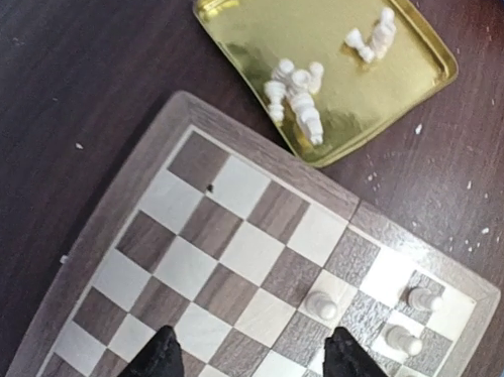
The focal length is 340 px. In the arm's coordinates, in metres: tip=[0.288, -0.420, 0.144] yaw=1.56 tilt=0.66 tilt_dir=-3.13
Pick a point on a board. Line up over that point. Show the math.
Board: pixel (210, 239)
Going straight down, the gripper lands at: (255, 296)
Gap right in the picture: about -0.027 m
Gap up in the picture: about 0.036 m
Picture right, in the arm's axes = (cos(yaw), sin(yaw)) = (cos(1.56), sin(1.56)) = (0.011, 1.000)
Picture up, in the arm's axes = (-sin(yaw), cos(yaw)) = (-1.000, 0.011)
Move = gap right * picture right + gap up * picture up = -0.027 * (0.011, 1.000) + 0.036 * (-1.000, 0.011) = (-0.036, -0.027) m
Goal = tip + move = (0.288, -0.420) + (-0.036, -0.027) = (0.252, -0.447) m
Distance to move = sqrt((-0.036)^2 + (-0.027)^2) = 0.045 m
Lined up to begin with (within 0.02 m)? 0.045 >= 0.02, so no
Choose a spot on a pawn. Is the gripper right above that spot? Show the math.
Pawn: pixel (400, 339)
Going straight down, the gripper lands at: (255, 296)
Gap right in the picture: about 0.092 m
Gap up in the picture: about -0.031 m
Picture right, in the arm's axes = (cos(yaw), sin(yaw)) = (cos(1.56), sin(1.56)) = (0.011, 1.000)
Picture up, in the arm's axes = (-sin(yaw), cos(yaw)) = (-1.000, 0.011)
Move = gap right * picture right + gap up * picture up = 0.092 * (0.011, 1.000) + (-0.031) * (-1.000, 0.011) = (0.032, 0.092) m
Goal = tip + move = (0.288, -0.420) + (0.032, 0.092) = (0.320, -0.328) m
Distance to move = sqrt(0.032^2 + 0.092^2) = 0.097 m
Lined up (within 0.02 m)? 0.097 >= 0.02, so no
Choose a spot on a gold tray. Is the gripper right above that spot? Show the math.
Gold tray: pixel (293, 9)
Going straight down, the gripper lands at: (255, 296)
Gap right in the picture: about 0.033 m
Gap up in the picture: about 0.229 m
Picture right, in the arm's axes = (cos(yaw), sin(yaw)) = (cos(1.56), sin(1.56)) = (0.011, 1.000)
Picture up, in the arm's axes = (-sin(yaw), cos(yaw)) = (-1.000, 0.011)
Move = gap right * picture right + gap up * picture up = 0.033 * (0.011, 1.000) + 0.229 * (-1.000, 0.011) = (-0.229, 0.036) m
Goal = tip + move = (0.288, -0.420) + (-0.229, 0.036) = (0.059, -0.384) m
Distance to move = sqrt((-0.229)^2 + 0.036^2) = 0.232 m
Lined up (within 0.02 m)? 0.232 >= 0.02, so no
